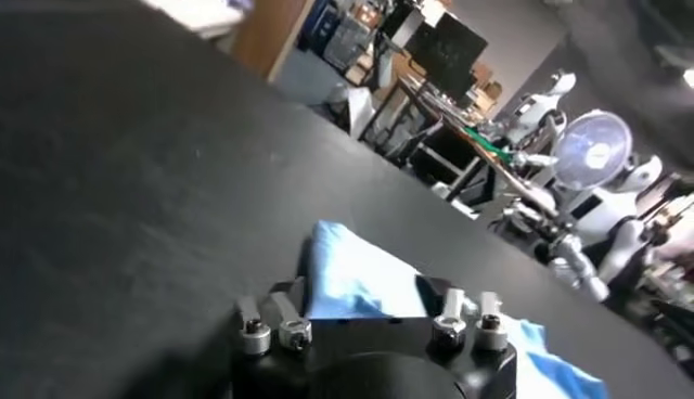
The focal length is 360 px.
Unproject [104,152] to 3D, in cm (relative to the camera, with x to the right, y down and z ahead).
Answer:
(-15.8, -3.2, 22.9)

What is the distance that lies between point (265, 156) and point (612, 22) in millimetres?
7131

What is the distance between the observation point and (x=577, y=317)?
23.37 inches

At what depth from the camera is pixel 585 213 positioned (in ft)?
6.179

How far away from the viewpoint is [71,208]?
0.184 meters

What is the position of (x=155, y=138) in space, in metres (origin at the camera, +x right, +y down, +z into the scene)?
(-0.148, -0.048, 0.273)

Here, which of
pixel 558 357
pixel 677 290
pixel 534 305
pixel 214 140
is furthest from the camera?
pixel 677 290

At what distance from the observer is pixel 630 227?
1.646m

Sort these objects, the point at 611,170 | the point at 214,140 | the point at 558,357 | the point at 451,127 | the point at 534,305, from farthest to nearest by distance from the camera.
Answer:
the point at 451,127
the point at 611,170
the point at 534,305
the point at 558,357
the point at 214,140

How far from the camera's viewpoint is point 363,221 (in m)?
0.382

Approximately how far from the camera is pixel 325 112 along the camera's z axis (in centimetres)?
363.2

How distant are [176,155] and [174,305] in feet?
0.444

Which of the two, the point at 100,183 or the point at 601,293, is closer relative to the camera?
the point at 100,183

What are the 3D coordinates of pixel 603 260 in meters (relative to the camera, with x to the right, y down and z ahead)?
(1.234, 0.288, 1.702)

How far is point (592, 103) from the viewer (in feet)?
19.855

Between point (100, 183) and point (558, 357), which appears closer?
point (100, 183)

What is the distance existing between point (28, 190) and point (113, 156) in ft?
0.193

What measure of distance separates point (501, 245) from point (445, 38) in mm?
1769

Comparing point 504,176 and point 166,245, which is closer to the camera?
point 166,245

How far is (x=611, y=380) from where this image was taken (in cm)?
47.1

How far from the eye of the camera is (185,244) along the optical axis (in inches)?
8.38

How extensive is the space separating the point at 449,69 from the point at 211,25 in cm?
169.3

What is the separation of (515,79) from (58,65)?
7.139 metres
